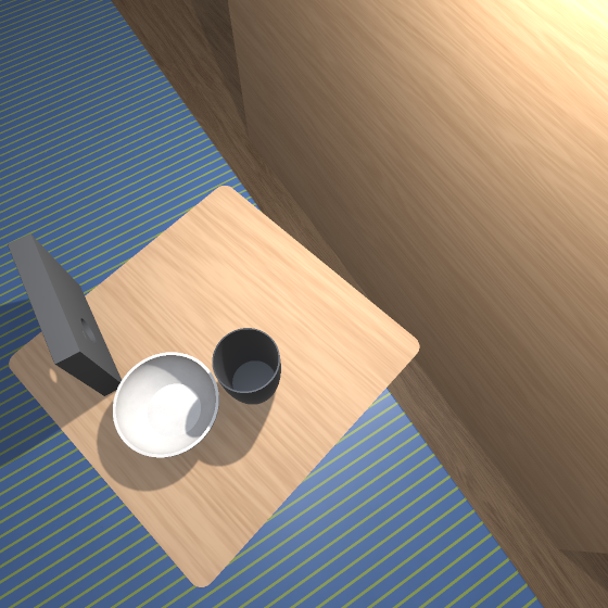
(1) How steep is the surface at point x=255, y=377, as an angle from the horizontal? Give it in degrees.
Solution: about 0 degrees
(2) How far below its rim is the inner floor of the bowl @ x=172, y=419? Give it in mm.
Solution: about 43 mm
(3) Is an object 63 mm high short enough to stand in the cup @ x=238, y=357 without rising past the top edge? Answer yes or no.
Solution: yes
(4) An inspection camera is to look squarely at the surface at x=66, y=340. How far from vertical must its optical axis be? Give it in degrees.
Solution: about 0 degrees
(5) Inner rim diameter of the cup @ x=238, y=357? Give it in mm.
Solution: about 79 mm
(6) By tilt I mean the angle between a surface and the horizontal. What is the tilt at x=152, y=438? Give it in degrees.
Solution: about 43 degrees
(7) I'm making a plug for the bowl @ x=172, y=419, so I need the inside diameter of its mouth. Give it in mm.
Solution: about 128 mm
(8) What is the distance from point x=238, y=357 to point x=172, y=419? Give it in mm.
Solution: about 121 mm
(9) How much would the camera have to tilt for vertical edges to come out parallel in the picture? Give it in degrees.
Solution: about 66 degrees
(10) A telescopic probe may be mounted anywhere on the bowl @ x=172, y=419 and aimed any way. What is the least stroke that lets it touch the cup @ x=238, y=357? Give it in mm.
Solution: about 7 mm
